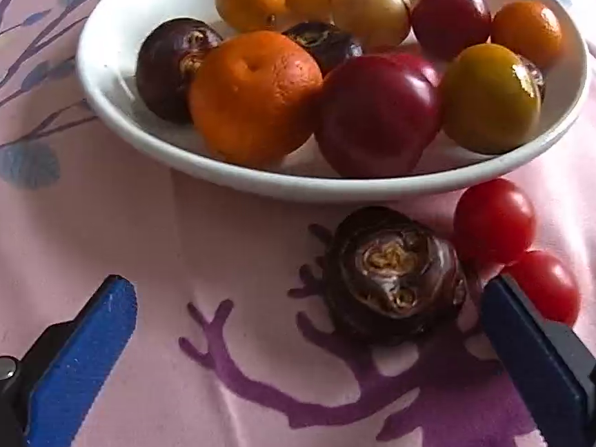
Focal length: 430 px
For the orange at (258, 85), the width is 2 in.
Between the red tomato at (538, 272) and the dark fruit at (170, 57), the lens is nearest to the red tomato.
